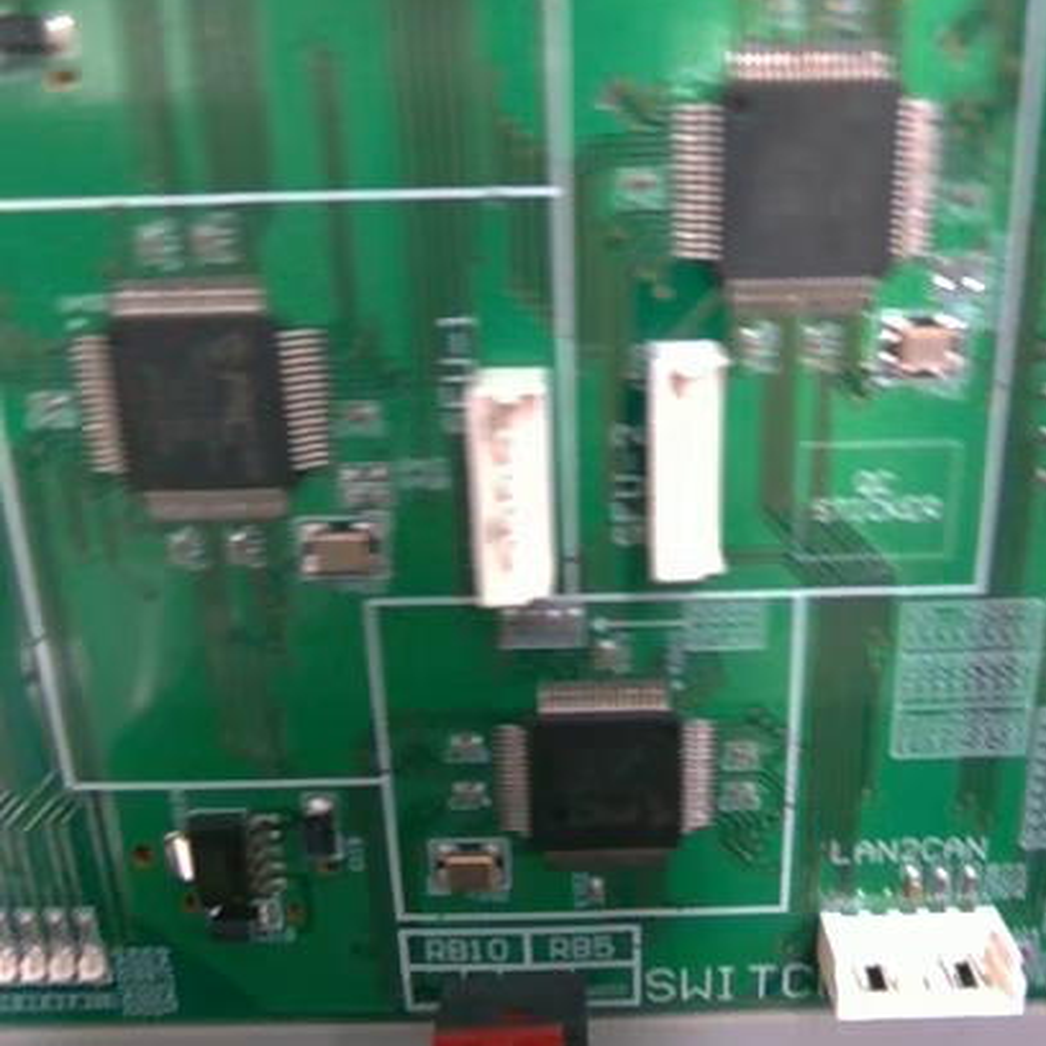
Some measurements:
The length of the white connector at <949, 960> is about 1.3 centimetres.
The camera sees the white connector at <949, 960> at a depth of 6.7 centimetres.
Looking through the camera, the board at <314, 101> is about 5.2 centimetres away.
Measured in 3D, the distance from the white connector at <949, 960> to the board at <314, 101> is 6.6 centimetres.
